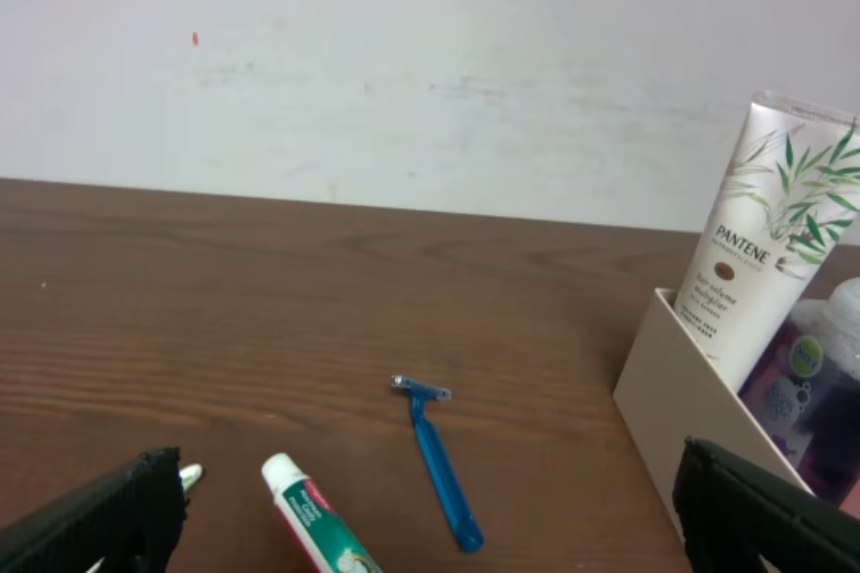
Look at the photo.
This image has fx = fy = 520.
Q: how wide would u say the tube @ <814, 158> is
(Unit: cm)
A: 5.7 centimetres
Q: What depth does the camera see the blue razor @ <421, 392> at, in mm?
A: 352 millimetres
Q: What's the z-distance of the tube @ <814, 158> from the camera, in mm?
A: 233 millimetres
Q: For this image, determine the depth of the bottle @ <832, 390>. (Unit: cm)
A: 25.6 centimetres
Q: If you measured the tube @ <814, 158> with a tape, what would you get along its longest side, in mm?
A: 125 millimetres
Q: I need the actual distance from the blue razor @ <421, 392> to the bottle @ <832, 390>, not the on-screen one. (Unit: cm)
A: 22.7 centimetres
